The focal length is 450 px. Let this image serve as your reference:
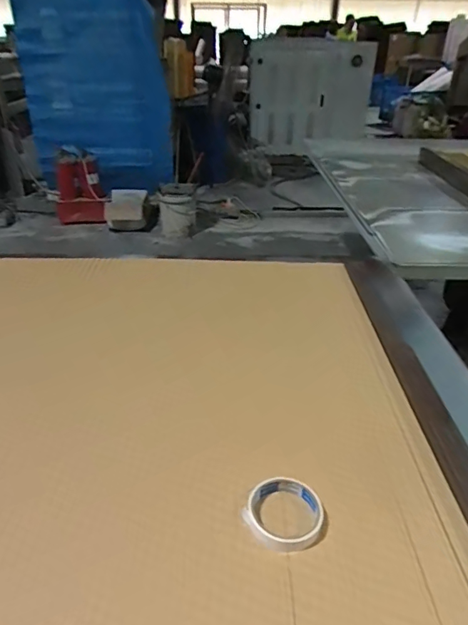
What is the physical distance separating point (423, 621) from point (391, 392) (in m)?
0.315

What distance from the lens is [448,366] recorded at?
2.880ft

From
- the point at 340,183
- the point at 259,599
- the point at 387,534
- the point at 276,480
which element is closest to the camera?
the point at 259,599

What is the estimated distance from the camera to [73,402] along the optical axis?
709mm

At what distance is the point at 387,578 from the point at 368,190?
6.244 ft

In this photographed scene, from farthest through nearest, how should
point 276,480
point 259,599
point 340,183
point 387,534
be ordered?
1. point 340,183
2. point 276,480
3. point 387,534
4. point 259,599

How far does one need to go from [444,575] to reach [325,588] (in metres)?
0.130

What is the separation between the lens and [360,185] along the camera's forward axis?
2.094 m

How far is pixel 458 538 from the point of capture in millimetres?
528

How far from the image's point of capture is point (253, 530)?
0.535 meters

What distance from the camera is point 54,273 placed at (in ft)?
3.683

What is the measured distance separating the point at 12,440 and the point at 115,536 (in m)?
0.242

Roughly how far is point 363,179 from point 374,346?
148.2 cm

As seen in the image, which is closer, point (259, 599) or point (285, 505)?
point (259, 599)

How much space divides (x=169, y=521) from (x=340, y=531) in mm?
204

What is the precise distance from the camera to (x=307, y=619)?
0.465 m

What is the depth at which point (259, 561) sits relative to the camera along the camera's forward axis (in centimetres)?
51.2

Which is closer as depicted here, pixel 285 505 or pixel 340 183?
pixel 285 505

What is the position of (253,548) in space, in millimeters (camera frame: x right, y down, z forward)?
(23, 272, 522)

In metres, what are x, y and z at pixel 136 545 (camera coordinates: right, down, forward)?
(-0.114, 0.269, 0.524)

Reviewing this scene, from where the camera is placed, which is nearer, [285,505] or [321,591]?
[321,591]

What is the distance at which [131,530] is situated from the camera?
54.1 cm

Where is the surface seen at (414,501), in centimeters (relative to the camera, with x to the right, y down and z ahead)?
(22.3, 23.4, 55.9)
